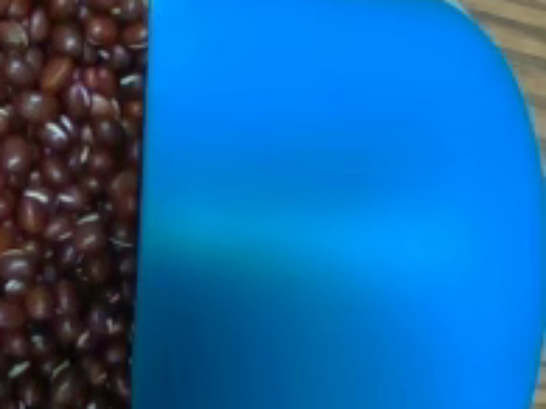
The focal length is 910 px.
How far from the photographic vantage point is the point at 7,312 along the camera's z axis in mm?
168

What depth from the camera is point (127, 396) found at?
17.8 cm

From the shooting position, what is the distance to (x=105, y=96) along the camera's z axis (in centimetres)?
18.0

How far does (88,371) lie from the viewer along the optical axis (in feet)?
0.576

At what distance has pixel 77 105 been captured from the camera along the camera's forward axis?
0.178 metres

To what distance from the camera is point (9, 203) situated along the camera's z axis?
0.560ft

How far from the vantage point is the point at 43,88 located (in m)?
0.175
